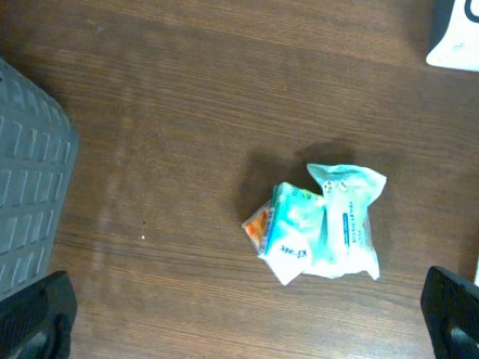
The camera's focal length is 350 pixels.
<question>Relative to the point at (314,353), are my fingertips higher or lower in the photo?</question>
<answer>Higher.</answer>
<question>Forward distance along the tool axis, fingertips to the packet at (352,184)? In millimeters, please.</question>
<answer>236 millimeters.</answer>
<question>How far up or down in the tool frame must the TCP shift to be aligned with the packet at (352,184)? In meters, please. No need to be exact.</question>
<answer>Down: 0.10 meters.</answer>
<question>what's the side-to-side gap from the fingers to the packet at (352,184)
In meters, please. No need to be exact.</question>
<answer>Right: 0.10 meters.</answer>
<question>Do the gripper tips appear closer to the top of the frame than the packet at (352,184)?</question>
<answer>No.</answer>
